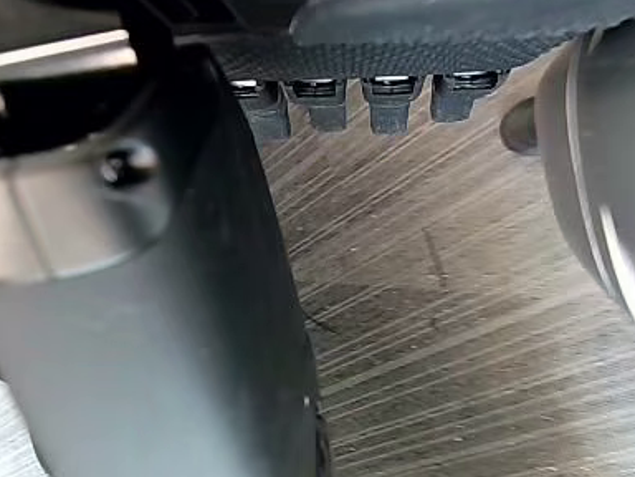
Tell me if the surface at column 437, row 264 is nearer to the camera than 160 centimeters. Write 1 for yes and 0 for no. 1
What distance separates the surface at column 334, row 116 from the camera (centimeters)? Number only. 13.8
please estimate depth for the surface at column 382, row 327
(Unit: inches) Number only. 30.6
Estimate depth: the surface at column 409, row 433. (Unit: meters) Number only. 0.788
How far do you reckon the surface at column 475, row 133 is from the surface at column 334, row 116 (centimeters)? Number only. 55.0
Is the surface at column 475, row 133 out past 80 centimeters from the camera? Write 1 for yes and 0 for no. 0
